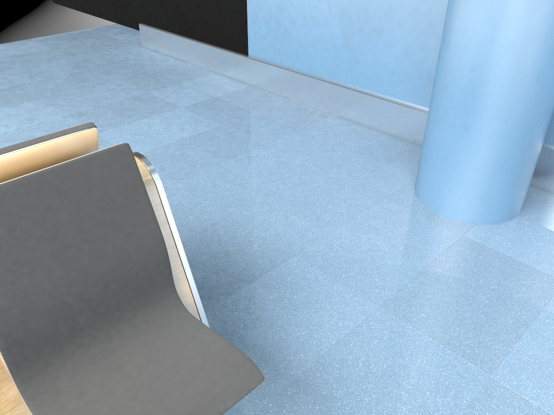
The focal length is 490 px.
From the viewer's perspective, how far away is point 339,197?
2.83m

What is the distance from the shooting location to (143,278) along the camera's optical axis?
56.3 inches

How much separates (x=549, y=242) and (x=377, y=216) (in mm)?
854

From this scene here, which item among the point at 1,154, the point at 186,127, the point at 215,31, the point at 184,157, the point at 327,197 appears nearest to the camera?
the point at 1,154

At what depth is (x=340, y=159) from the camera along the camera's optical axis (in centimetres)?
323

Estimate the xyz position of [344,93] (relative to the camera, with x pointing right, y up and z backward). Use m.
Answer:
(0.51, 0.86, -3.71)

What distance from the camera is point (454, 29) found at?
89.2 inches

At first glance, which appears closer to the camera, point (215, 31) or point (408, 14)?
point (408, 14)

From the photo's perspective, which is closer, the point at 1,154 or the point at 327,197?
the point at 1,154

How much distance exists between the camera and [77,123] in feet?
12.2

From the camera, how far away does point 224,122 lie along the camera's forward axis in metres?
3.73

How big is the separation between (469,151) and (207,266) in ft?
4.56

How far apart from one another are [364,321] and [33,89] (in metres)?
3.74

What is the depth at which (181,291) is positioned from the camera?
5.21ft

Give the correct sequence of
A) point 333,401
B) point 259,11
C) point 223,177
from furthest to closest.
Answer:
point 259,11, point 223,177, point 333,401

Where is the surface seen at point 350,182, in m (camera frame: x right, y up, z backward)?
(0.44, 0.15, -2.97)

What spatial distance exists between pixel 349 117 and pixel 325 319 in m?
2.11

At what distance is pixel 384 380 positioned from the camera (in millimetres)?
1772

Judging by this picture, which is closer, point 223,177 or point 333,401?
point 333,401

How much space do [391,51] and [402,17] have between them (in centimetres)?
23

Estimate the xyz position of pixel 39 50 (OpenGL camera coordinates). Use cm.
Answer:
(-261, 172, -538)

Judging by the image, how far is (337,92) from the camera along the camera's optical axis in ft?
12.3

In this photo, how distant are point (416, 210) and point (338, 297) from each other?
2.81ft
